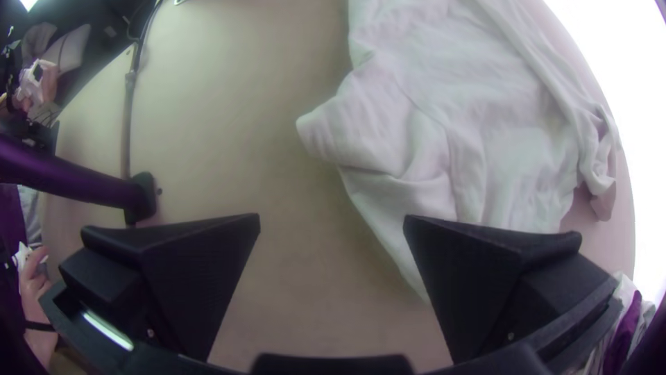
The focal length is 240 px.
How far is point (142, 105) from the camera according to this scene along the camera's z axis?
0.676 ft

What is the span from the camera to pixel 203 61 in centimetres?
21.7

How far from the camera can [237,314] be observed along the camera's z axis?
0.153 meters

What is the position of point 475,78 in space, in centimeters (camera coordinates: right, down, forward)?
(14.6, -8.3, 20.4)

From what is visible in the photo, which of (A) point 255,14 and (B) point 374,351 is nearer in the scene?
(B) point 374,351

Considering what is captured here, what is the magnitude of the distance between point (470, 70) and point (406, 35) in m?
0.075

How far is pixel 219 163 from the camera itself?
18.6cm

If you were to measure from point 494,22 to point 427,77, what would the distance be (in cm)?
16.8

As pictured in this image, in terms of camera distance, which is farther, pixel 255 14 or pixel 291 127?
pixel 255 14

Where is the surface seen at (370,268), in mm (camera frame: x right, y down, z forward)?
(27, 81, 163)

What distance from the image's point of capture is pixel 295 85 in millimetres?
204

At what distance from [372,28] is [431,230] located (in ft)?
0.657

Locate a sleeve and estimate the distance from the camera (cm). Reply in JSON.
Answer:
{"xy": [374, 131], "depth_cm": 13.1}

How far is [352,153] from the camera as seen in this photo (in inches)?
5.02

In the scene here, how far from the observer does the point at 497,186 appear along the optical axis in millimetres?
175

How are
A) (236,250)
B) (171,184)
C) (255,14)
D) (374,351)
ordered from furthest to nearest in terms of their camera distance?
(255,14), (171,184), (374,351), (236,250)

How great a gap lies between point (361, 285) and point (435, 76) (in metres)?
0.190

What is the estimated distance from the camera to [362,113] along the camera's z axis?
0.132m
